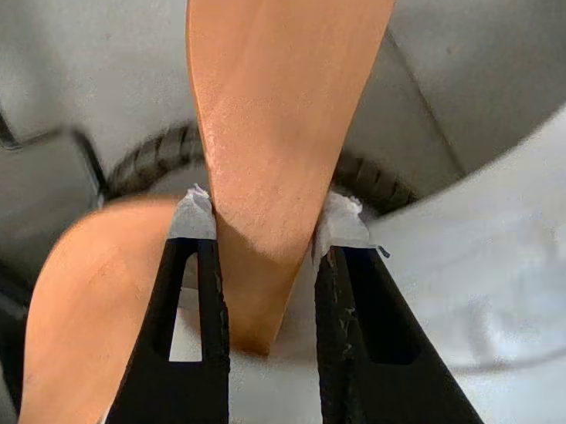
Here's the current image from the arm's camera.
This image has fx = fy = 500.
Question: Of the spot at pixel 454,70 and the spot at pixel 32,23, which has the smaller depth?
A: the spot at pixel 32,23
B: the spot at pixel 454,70
Answer: B: the spot at pixel 454,70

Question: Could you estimate how far the spot at pixel 384,104 is from the camera?
A: 32.6cm
B: 46.8cm
C: 67.1cm
Answer: B: 46.8cm

Question: what depth is the spot at pixel 540,62 at
A: 20.3cm
B: 65.8cm
C: 44.4cm
D: 30.0cm
Answer: C: 44.4cm

